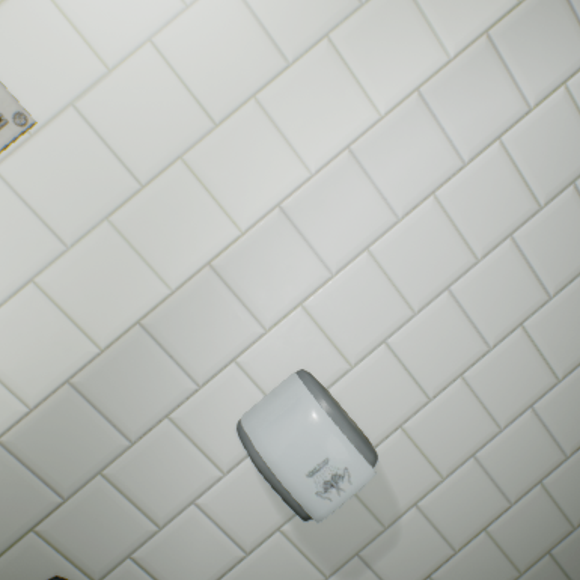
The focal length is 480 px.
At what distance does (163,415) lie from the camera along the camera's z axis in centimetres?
137

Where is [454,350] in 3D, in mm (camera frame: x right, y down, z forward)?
(514, 193, 1460)

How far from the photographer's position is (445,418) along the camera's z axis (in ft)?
4.83

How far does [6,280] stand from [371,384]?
1.03m

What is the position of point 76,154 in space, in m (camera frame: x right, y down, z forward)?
(-0.53, -0.33, 1.30)

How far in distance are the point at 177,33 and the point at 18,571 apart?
1529 millimetres

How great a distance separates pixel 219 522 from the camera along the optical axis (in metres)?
1.40

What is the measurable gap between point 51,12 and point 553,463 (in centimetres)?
193

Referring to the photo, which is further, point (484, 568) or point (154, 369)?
point (484, 568)

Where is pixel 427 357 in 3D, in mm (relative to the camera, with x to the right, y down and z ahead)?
(426, 215, 1451)

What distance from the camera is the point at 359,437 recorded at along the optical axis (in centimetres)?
124

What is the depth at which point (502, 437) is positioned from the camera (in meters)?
1.50

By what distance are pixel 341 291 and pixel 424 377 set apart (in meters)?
0.38

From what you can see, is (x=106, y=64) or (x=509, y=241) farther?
(x=509, y=241)

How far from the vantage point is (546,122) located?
1450mm

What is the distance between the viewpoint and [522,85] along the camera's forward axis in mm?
1433

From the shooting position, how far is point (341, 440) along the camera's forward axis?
1218 mm

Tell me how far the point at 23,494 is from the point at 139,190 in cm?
90

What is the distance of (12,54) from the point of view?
4.19 feet

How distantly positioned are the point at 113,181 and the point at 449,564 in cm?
157
